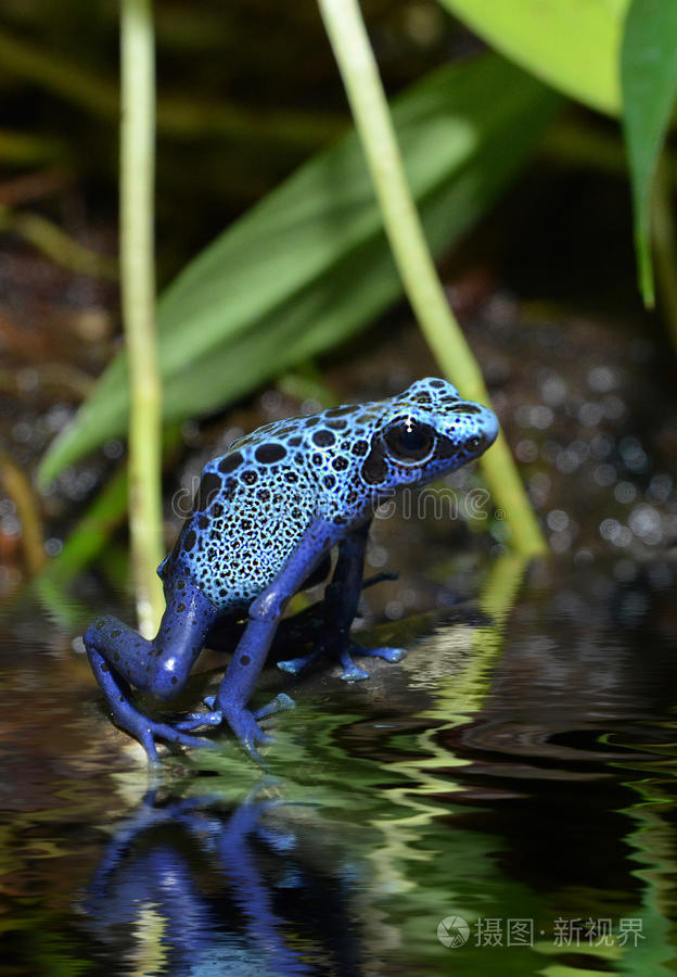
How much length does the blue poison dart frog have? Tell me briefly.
1.9 inches end to end.
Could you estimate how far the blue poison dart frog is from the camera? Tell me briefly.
The blue poison dart frog sits about 6.7 inches away.
